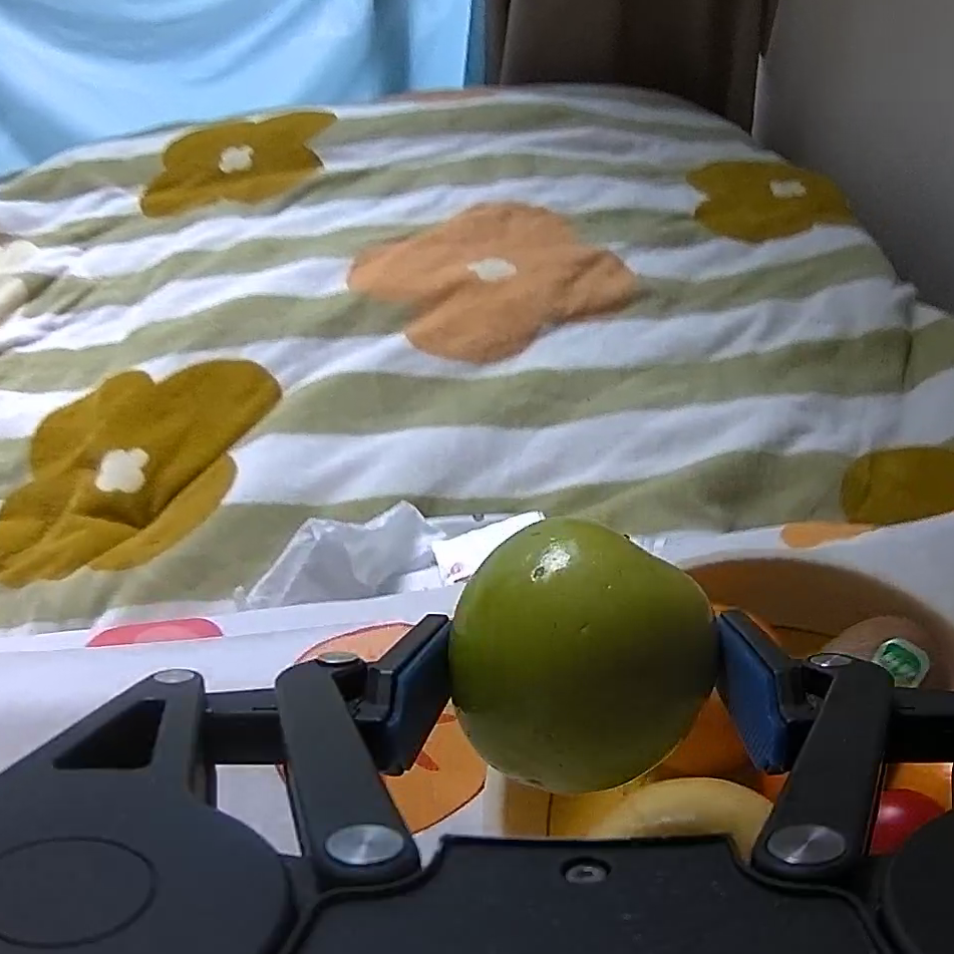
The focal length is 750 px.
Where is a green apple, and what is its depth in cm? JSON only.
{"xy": [585, 653], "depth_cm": 12.1}
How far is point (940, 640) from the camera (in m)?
0.254
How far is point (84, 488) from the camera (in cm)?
53.2
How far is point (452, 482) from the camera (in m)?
0.563
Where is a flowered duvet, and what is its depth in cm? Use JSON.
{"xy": [83, 386], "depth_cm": 61.1}
